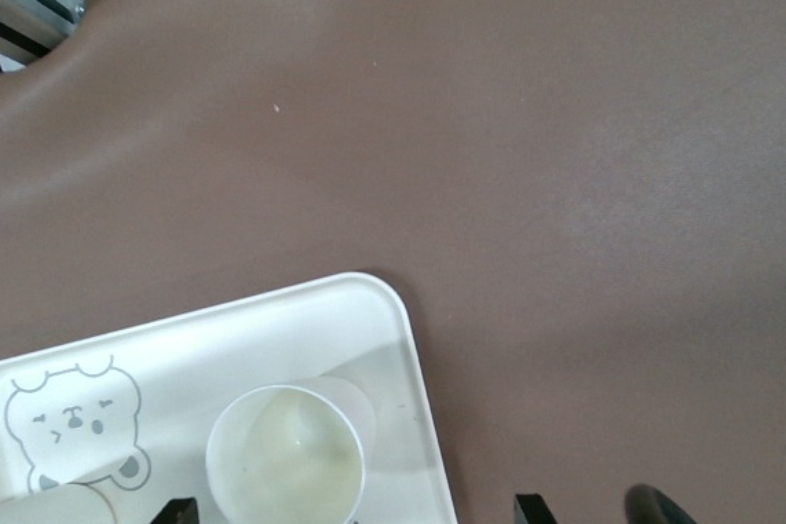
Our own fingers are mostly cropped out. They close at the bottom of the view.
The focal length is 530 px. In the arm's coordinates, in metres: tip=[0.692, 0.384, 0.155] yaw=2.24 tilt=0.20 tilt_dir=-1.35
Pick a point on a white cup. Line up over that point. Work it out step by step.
White cup: pixel (292, 444)
Spot straight below the gripper: (418, 402)
Error right in the picture ≈ -0.081 m
Error up in the picture ≈ -0.029 m
Picture right, in the arm's axes = (cos(yaw), sin(yaw)) = (cos(2.24), sin(2.24)) = (-0.620, 0.784)
Picture up, in the arm's axes = (-sin(yaw), cos(yaw)) = (-0.784, -0.620)
Move = error right × picture right + error up × picture up = -0.081 × (-0.620, 0.784) + (-0.029) × (-0.784, -0.620) = (0.073, -0.046) m
Goal = tip + move = (0.692, 0.384) + (0.073, -0.046) = (0.765, 0.338) m
Length of the move = √(0.073² + (-0.046)²) = 0.086 m
Already lined up (within 0.02 m)? 0.086 ≥ 0.02, so no
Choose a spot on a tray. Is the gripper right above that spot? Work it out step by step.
Tray: pixel (154, 383)
Spot straight below the gripper: (418, 402)
Error right in the picture ≈ -0.174 m
Error up in the picture ≈ 0.009 m
Picture right, in the arm's axes = (cos(yaw), sin(yaw)) = (cos(2.24), sin(2.24)) = (-0.620, 0.784)
Picture up, in the arm's axes = (-sin(yaw), cos(yaw)) = (-0.784, -0.620)
Move = error right × picture right + error up × picture up = -0.174 × (-0.620, 0.784) + 0.009 × (-0.784, -0.620) = (0.101, -0.142) m
Goal = tip + move = (0.692, 0.384) + (0.101, -0.142) = (0.793, 0.242) m
Length of the move = √(0.101² + (-0.142)²) = 0.174 m
Lined up (within 0.02 m)? 0.174 ≥ 0.02, so no
